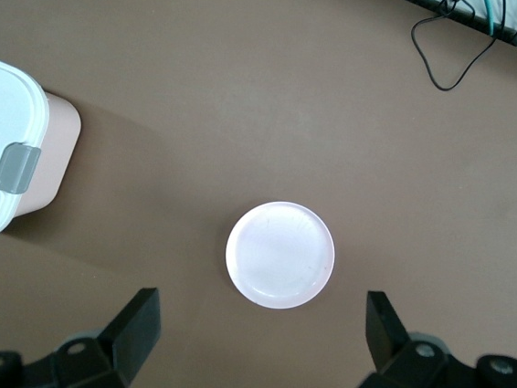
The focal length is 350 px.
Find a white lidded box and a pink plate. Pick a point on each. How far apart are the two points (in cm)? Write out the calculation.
White lidded box: pixel (16, 114), depth ≈ 45.0 cm
Pink plate: pixel (279, 253), depth ≈ 61.9 cm
Difference across the image ≈ 39.6 cm
Depth difference = 61.9 − 45.0 = 16.9 cm
Distance = √(difference across the image² + depth difference²) = √(39.6² + 16.9²) = 43.1 cm
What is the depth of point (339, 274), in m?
0.63
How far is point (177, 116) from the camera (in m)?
0.61
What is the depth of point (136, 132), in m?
0.61
